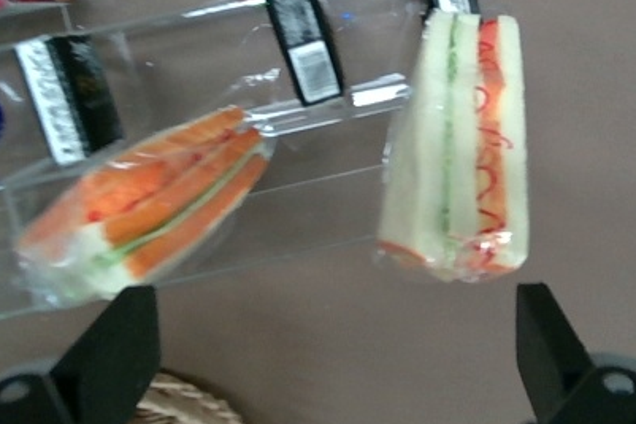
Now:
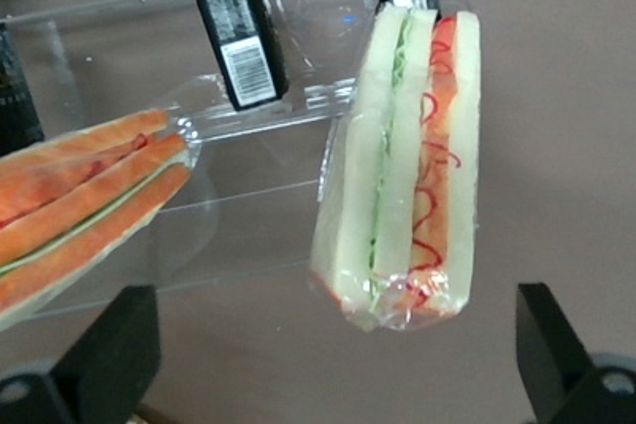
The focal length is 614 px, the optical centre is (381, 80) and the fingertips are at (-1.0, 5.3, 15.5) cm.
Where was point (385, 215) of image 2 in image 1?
[455, 189]
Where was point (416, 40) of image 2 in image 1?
[465, 41]
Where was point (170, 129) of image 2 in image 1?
[247, 124]
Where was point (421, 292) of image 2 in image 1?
[487, 252]
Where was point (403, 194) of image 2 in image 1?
[467, 171]
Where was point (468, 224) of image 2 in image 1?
[523, 195]
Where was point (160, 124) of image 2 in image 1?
[240, 120]
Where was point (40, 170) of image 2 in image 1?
[158, 158]
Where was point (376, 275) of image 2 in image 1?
[452, 237]
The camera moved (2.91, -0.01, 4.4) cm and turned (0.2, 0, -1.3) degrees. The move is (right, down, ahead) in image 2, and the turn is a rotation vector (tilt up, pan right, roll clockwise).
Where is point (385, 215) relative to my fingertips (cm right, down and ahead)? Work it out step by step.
In image 1: (455, 189)
Lens distortion: small
Without the rotation = (455, 189) rotated by (-0.2, 0, 1.3) degrees = (453, 193)
Shift in x = 453 - 385 = 68 px
Pixels from centre = 453 - 381 = 72 px
Depth = (focal length × move right - pixels from centre × move ahead) / shift = (614 × 2.91 - 72 × 4.4) / 68 = (1786.74 - 316.8) / 68 = 1469.94 / 68 = 21.6 cm
Right of the camera = (x - centre x) × depth / focal length = (385 - 381) × 21.6 / 614 = 0.1 cm
Down from the camera = (y - centre y) × depth / focal length = (215 - 80) × 21.6 / 614 = 4.7 cm
Offset = (right, down, depth) - fingertips = (0.1, 4.7, 21.6) - (-1.0, 5.3, 15.5) = (1.1, -0.6, 6.1) cm
Between the fingers? no
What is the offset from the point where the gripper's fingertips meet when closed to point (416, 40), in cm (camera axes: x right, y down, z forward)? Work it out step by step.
In image 1: (465, 41)
Lens distortion: small
Without the rotation = (465, 41) rotated by (-0.2, 0, 1.3) degrees = (466, 45)
Shift in x = 466 - 416 = 50 px
Pixels from centre = 466 - 381 = 85 px
Depth = (focal length × move right - pixels from centre × move ahead) / shift = (614 × 2.91 - 85 × 4.4) / 50 = (1786.74 - 374) / 50 = 1412.74 / 50 = 28.3 cm
Right of the camera = (x - centre x) × depth / focal length = (416 - 381) × 28.3 / 614 = 1.6 cm
Down from the camera = (y - centre y) × depth / focal length = (40 - 80) × 28.3 / 614 = -1.8 cm
Offset = (right, down, depth) - fingertips = (1.6, -1.8, 28.3) - (-1.0, 5.3, 15.5) = (2.6, -7.1, 12.8) cm
Between the fingers? no
